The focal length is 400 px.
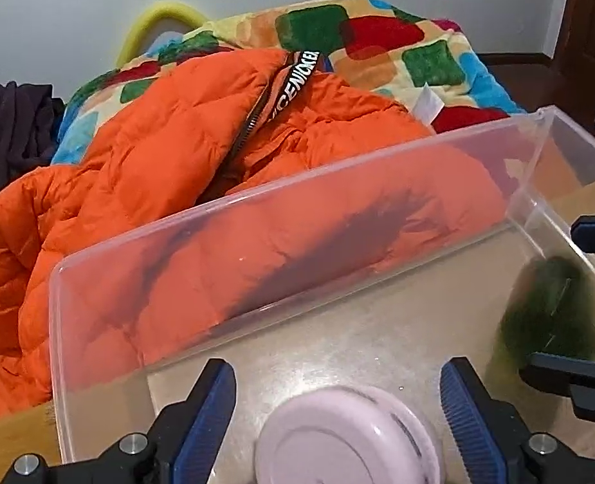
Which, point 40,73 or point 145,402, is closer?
point 145,402

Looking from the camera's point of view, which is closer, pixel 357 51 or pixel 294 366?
pixel 294 366

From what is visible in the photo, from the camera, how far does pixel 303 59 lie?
35.4cm

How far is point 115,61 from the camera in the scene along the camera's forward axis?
1382 millimetres

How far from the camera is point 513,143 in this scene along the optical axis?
178mm

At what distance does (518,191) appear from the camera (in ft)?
0.682

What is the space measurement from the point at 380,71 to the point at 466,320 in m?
0.585

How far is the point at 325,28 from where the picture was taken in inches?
29.50

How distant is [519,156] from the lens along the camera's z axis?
0.187 meters

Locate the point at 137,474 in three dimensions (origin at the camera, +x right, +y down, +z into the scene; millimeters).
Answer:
(-35, 48, 68)

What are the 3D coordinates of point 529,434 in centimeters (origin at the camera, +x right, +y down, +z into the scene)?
(5.2, 4.4, 7.1)

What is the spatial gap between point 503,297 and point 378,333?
7.1cm

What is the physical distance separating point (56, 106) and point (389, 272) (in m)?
1.014

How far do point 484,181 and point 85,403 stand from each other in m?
0.205

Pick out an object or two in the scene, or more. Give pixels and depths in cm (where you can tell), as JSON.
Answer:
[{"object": "clear plastic bin", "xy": [274, 208]}, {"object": "pink round container", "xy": [346, 482], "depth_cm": 10.1}, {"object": "orange jacket", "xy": [186, 158], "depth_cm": 24.7}]

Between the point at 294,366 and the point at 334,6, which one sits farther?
the point at 334,6

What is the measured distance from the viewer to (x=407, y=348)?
0.176 metres

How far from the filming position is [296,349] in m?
0.181
